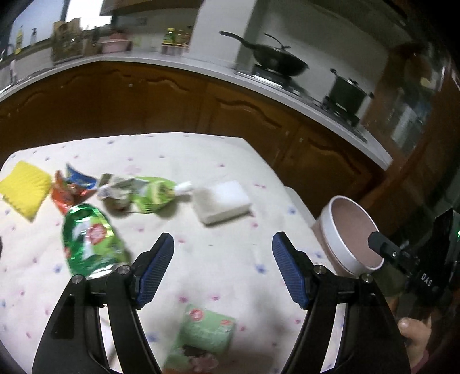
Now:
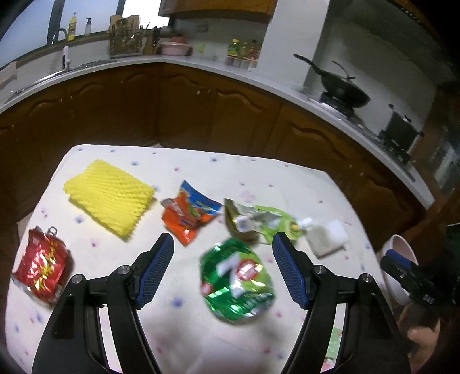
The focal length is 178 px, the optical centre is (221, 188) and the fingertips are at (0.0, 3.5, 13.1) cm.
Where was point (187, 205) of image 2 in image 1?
[62, 182]
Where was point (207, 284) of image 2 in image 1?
[68, 248]
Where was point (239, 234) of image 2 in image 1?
[104, 203]
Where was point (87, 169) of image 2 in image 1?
[13, 171]
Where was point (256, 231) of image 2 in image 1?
[121, 199]
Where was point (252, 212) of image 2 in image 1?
[120, 181]
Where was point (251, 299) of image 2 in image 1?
[96, 261]
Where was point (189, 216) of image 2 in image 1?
[65, 191]
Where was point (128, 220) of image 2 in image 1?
[33, 204]
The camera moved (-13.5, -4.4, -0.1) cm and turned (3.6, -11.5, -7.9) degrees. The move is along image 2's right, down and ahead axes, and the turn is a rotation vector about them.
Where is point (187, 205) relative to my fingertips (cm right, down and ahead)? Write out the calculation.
Same point in image 1: (62, 182)
Lens distortion: too large to triangulate
Depth ≈ 20.7 cm
Right of the camera = (x - centre x) * depth / focal length = (187 - 221) * 20.7 / 178 = -4.0 cm
Down from the camera = (y - centre y) * depth / focal length = (205 - 188) * 20.7 / 178 = 2.0 cm
From the fingertips = (right, down, depth) - fingertips = (-4.0, 2.0, 20.7) - (0.0, 3.5, 13.1) = (-4.0, -1.5, 7.6) cm
Would closing now pinch that exact spot? no
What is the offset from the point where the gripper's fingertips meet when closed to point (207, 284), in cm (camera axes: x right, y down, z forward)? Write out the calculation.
Same point in image 1: (68, 248)
Lens distortion: too large to triangulate
Depth ≈ 16.1 cm
Right of the camera ≈ -1.4 cm
Down from the camera ≈ 9.6 cm
From the fingertips = (right, down, depth) - fingertips = (-1.4, 9.6, 16.1) - (0.0, 3.5, 13.1) = (-1.4, 6.1, 3.0) cm
Would closing now pinch that exact spot? no
